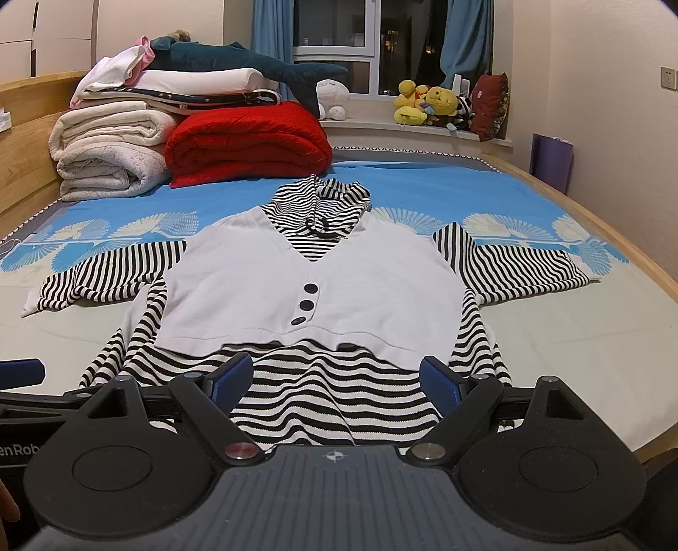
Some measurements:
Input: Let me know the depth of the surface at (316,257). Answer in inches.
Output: 22.4 in
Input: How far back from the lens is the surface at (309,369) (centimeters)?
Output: 33.7 cm
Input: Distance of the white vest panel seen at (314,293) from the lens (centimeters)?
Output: 47.5 cm
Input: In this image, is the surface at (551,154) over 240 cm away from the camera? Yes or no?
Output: No
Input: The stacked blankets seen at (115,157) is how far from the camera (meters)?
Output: 0.856 m
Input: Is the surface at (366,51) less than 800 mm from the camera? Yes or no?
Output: No
